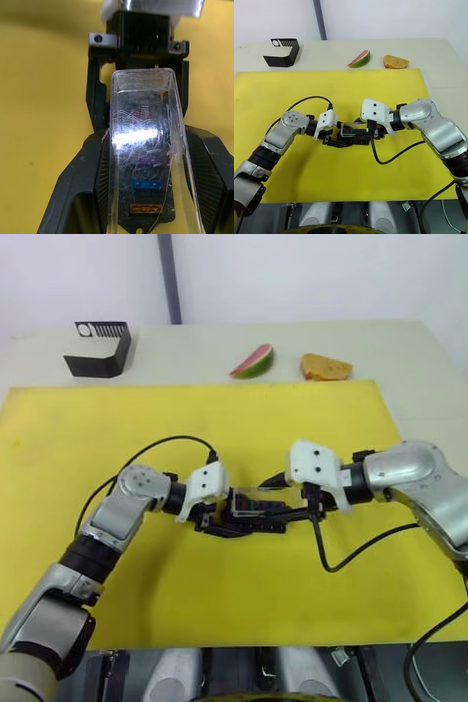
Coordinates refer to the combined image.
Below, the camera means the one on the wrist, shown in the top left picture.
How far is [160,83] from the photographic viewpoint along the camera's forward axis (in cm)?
11.5

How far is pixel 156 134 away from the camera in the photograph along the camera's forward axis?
0.10m

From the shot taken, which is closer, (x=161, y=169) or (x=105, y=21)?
(x=161, y=169)

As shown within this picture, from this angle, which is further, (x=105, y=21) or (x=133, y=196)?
(x=105, y=21)

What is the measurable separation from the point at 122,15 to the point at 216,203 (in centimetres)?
11.4

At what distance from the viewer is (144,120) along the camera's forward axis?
0.341 ft

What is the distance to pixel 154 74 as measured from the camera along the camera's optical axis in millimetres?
116

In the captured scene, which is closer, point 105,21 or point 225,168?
point 225,168

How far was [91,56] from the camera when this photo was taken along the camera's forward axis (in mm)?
138

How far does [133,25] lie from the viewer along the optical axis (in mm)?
122

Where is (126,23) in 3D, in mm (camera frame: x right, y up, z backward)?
(6, 60, -122)

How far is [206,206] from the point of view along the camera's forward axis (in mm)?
65

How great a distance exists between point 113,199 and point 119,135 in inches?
1.21

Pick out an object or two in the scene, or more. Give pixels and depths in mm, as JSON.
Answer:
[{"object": "small fuses", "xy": [146, 185], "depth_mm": 90}]

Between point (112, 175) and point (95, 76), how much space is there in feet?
0.25

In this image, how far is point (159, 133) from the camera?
3.93 inches

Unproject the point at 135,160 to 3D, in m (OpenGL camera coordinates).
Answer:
(0.009, -0.021, -0.094)

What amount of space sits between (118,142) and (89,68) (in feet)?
0.22
